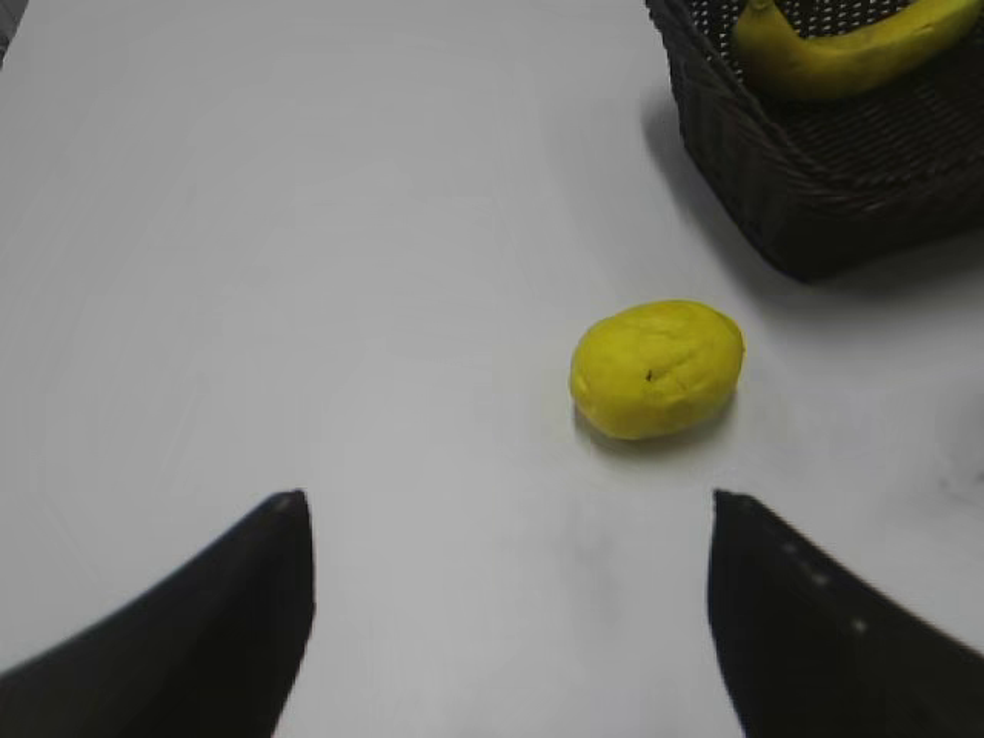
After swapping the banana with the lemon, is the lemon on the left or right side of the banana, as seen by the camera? right
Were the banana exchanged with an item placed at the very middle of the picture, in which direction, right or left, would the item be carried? right
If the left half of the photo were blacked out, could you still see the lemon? yes
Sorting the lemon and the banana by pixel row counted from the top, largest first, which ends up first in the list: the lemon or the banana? the lemon
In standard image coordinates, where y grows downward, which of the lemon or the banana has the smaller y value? the banana
